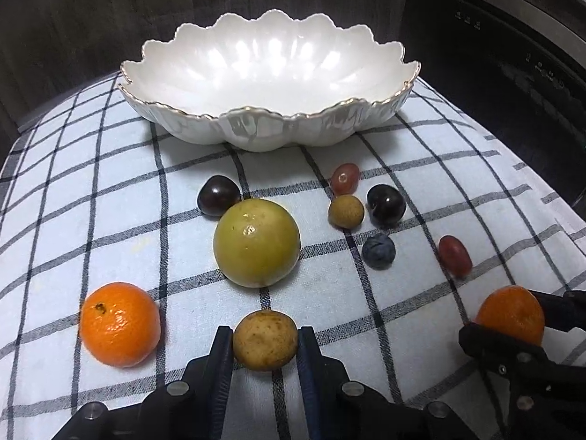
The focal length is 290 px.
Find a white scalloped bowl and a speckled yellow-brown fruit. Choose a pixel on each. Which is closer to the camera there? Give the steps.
White scalloped bowl: pixel (269, 81), depth ≈ 28.2 cm
Speckled yellow-brown fruit: pixel (263, 342), depth ≈ 10.4 cm
Comparison: 10.4 < 28.2
Closer to the camera: speckled yellow-brown fruit
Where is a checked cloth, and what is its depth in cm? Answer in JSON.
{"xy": [92, 204], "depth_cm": 20.4}
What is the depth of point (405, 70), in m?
0.20
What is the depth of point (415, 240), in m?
0.18
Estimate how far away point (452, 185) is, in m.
0.20
